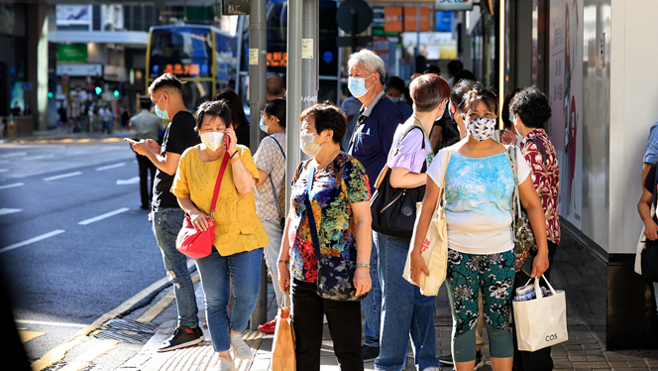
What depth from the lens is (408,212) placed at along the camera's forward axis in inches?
341

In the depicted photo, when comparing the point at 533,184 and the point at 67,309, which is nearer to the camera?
the point at 533,184

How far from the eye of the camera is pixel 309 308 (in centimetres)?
764

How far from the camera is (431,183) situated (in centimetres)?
779

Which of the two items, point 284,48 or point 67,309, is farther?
point 284,48

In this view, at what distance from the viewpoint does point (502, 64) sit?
2244cm

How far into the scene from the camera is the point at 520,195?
7.87m

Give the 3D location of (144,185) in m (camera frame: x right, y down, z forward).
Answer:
(-3.28, 0.01, 27.16)

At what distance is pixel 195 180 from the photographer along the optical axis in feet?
31.0

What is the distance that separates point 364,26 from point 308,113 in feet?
45.1

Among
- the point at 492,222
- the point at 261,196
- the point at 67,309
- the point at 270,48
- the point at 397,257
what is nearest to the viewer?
the point at 492,222

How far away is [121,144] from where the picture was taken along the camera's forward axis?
244ft

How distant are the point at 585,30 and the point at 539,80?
4.48 meters

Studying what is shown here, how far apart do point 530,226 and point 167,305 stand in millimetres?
7040

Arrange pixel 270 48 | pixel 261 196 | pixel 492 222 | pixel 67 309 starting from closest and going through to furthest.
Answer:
pixel 492 222, pixel 261 196, pixel 67 309, pixel 270 48

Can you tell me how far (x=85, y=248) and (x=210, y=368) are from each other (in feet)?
33.6

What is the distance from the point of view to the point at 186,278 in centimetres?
1112

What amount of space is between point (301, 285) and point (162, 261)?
1132 cm

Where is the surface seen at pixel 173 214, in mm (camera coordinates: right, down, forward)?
(-1095, 206, 10801)

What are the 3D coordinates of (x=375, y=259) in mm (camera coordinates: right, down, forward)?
(304, 487, 10068)

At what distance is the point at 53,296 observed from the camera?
1480 cm

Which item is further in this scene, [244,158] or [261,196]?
[261,196]

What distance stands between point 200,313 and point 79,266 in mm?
4375
